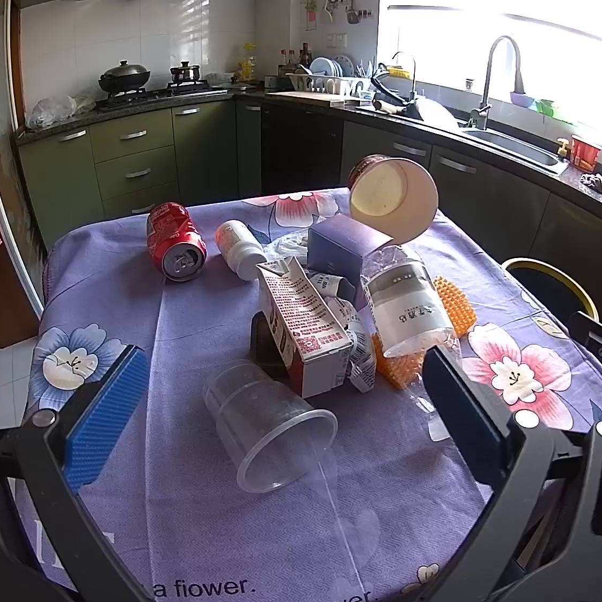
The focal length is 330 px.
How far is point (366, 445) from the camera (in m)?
0.23
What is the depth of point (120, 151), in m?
1.54
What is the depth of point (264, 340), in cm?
29.0
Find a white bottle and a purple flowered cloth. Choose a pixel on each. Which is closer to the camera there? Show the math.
White bottle: pixel (240, 248), depth ~ 38.7 cm
Purple flowered cloth: pixel (393, 500), depth ~ 18.3 cm
Comparison: 18.3 < 38.7
Closer: purple flowered cloth
